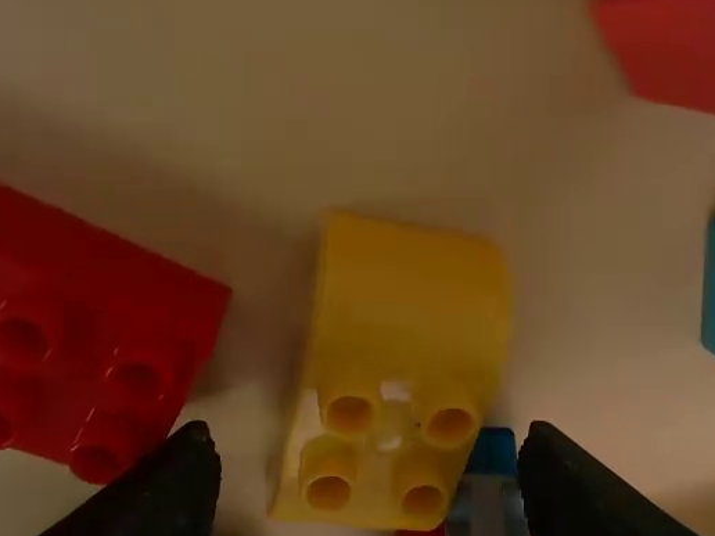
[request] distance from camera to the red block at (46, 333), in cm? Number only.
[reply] 8
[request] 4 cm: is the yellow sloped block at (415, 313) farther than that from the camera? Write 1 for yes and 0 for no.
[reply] 1
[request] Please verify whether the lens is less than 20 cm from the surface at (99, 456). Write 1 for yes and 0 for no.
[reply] 1
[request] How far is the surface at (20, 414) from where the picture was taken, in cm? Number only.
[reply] 8
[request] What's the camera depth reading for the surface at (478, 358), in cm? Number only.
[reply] 9
